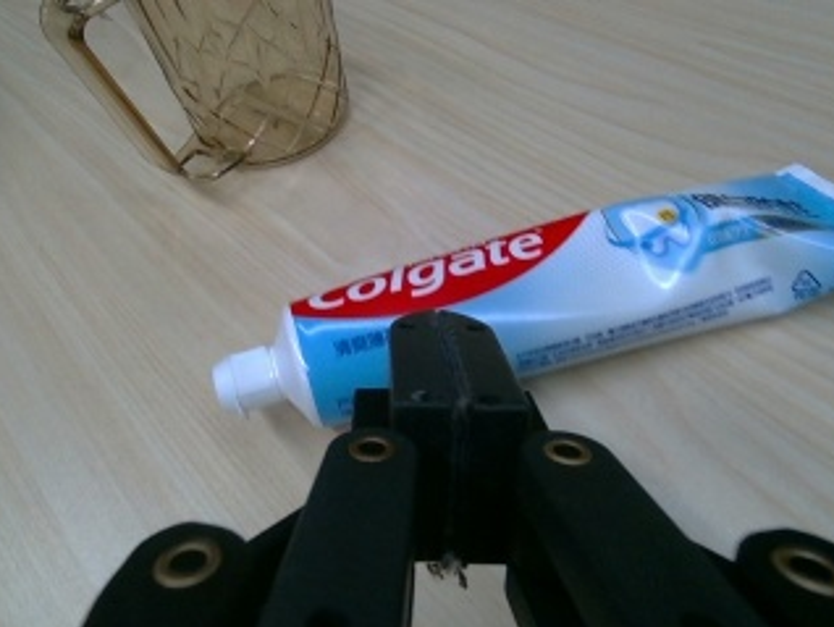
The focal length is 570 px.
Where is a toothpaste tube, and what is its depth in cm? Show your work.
Position in the image: (651, 268)
Edges: (552, 220), (587, 360)
Size in the image = √((587 - 552)² + (360 - 220)²) = 144 px
Physical size ≈ 4.3 cm
Depth = focal length × physical size / size in the image = 570 × 4.3 / 144 = 17.0 cm
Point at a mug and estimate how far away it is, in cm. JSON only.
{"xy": [247, 53], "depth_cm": 20.8}
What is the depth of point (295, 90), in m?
0.228
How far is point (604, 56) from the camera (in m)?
0.261
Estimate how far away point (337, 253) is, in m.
0.217
